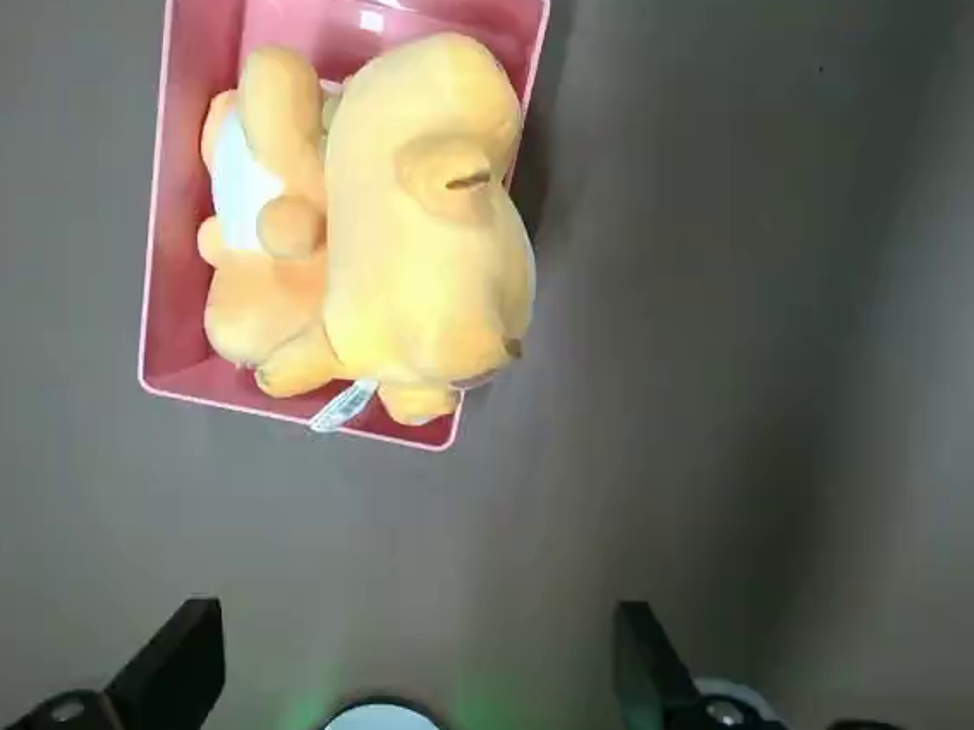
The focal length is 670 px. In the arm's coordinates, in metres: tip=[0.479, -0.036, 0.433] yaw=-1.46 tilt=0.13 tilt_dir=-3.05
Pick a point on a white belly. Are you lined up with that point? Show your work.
White belly: pixel (243, 184)
Where the gripper would land: (449, 392)
Offset right in the image ≈ -0.139 m
Offset up in the image ≈ 0.115 m
Image right, in the arm's axes = (cos(yaw), sin(yaw)) = (cos(-1.46), sin(-1.46)) = (0.111, -0.994)
Image up, in the arm's axes = (-sin(yaw), cos(yaw)) = (0.994, 0.111)
Move = offset right * image right + offset up * image up = -0.139 * (0.111, -0.994) + 0.115 * (0.994, 0.111) = (0.099, 0.151) m
New position = tip + move = (0.479, -0.036) + (0.099, 0.151) = (0.578, 0.115) m
Distance to move = sqrt(0.099^2 + 0.151^2) = 0.181 m
Lined up (within 0.02 m)? 0.181 >= 0.02, so no
